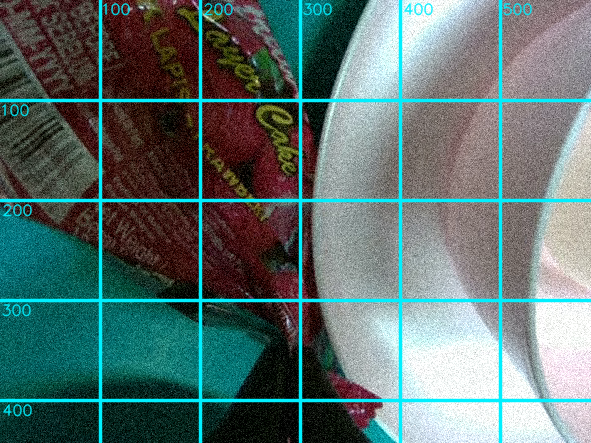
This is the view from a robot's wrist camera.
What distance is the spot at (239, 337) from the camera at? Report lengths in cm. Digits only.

11.6

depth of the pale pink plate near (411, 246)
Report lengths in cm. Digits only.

10.5

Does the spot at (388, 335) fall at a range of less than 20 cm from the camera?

yes

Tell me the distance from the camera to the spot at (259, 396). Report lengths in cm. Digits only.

6.7

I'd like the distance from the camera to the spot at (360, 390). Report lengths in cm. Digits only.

9.8

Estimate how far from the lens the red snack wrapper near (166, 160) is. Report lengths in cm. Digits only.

8.1

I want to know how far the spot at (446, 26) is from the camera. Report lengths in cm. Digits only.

9.0

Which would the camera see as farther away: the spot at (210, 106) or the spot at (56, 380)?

spot at (56, 380)

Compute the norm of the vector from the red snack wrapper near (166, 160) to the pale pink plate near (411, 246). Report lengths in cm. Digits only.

6.4

